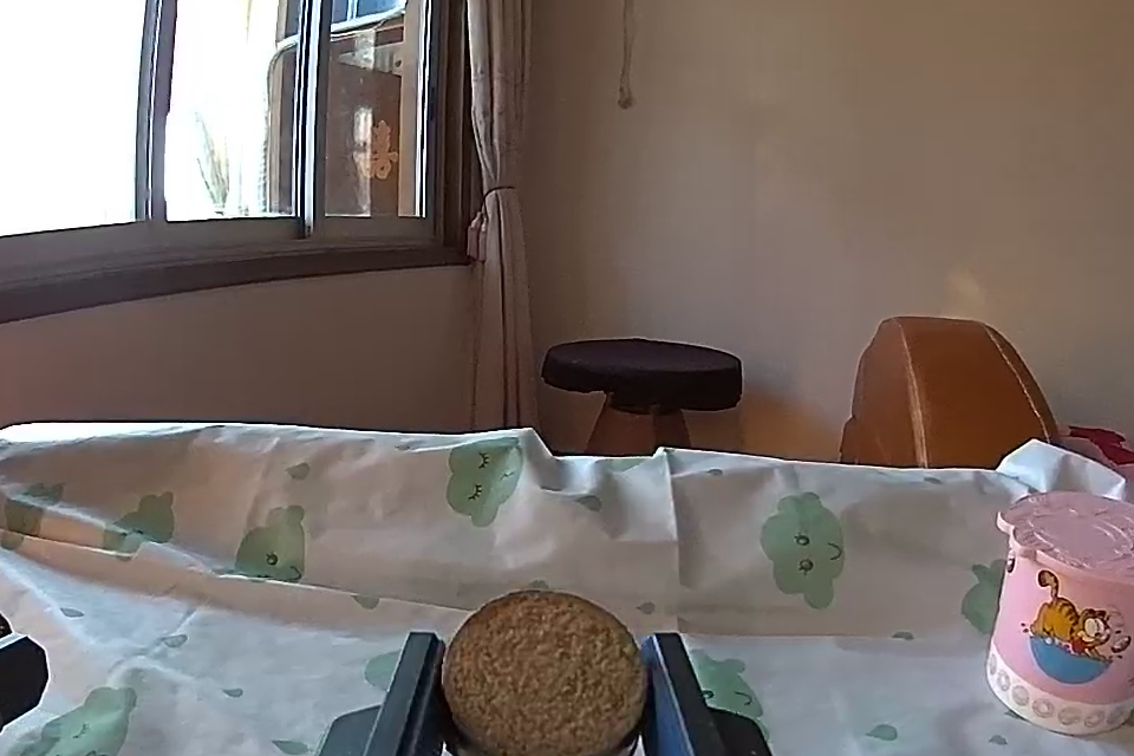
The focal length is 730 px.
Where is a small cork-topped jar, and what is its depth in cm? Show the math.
Location: (543, 678)
Endpoints: (447, 705), (644, 705)
Span in pixels = 644 - 447 = 197 px
Real span ~ 2.9 cm
Distance = focal length * real span / span in pixels = 730 * 2.9 / 197 = 10.7 cm
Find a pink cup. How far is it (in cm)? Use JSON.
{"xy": [1095, 582], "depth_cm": 22.1}
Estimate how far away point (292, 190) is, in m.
1.762
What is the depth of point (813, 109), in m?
2.053
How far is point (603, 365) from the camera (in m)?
2.038
